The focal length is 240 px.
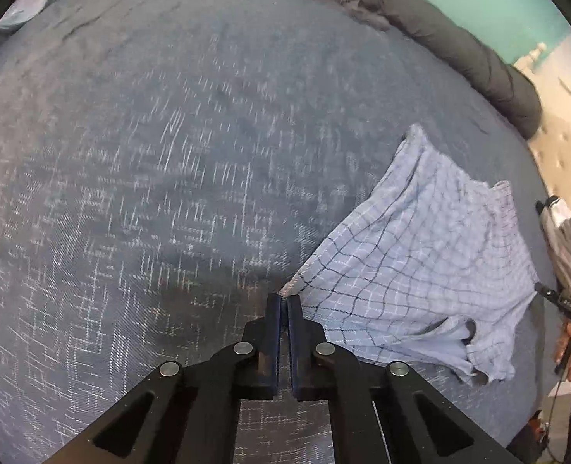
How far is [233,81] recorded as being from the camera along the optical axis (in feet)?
0.50

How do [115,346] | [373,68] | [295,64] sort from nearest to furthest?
[115,346] < [295,64] < [373,68]

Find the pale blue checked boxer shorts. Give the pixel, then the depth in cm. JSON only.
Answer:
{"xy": [416, 260], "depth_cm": 15.5}

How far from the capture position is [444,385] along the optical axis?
13.3 cm

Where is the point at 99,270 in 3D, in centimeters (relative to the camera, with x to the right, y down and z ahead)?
(-9.0, 1.8, 8.9)

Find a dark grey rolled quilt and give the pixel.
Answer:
(468, 51)

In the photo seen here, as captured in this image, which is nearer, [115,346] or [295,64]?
[115,346]

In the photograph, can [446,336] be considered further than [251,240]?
Yes

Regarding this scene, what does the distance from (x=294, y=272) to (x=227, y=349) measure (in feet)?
0.19

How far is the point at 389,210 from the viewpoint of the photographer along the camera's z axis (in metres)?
0.16

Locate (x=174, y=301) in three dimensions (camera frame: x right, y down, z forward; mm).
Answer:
(-51, 32, 100)

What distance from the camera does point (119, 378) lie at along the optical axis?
3.05 inches

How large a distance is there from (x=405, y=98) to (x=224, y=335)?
31.0 centimetres

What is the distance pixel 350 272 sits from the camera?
0.441ft

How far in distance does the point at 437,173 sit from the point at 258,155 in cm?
17.7

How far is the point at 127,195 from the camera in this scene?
0.10 m

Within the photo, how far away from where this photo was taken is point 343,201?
5.82 inches

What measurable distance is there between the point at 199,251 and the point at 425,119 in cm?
29.2

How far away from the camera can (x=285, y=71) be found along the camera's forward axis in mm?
176
